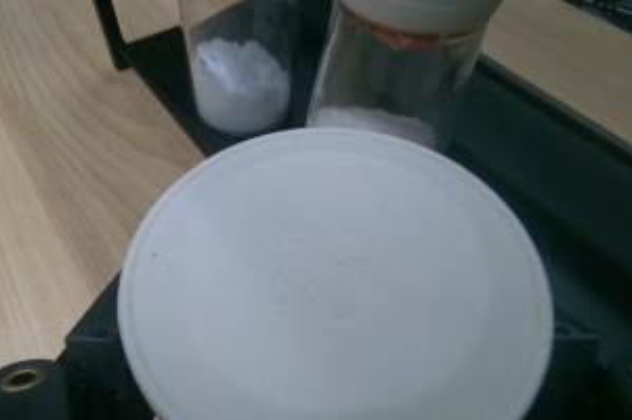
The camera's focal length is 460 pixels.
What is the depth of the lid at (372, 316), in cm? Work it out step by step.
Real size ≈ 6.6 cm
Edges: (118, 316), (553, 316)
Apparent size = 553 − 118 = 435 px
Depth = focal length × real size ÷ apparent size = 460 × 6.6 ÷ 435 = 7.0 cm
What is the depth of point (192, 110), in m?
0.267
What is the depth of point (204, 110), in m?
0.253
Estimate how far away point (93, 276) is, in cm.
22.3
